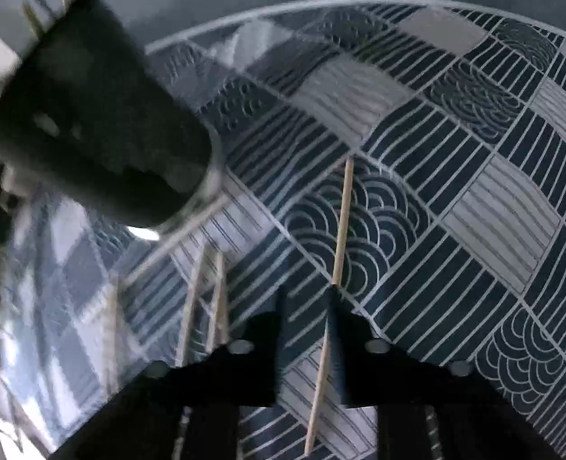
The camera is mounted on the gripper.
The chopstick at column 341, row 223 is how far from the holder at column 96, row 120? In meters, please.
They're about 0.151 m apart.
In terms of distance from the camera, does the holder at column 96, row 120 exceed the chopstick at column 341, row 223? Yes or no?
No.
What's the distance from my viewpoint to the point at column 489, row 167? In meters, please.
About 0.149 m from the camera.
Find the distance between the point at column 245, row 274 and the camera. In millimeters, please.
178 mm or so.
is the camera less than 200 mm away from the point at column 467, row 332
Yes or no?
Yes.
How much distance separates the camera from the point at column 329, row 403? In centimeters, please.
Around 14.0 cm.
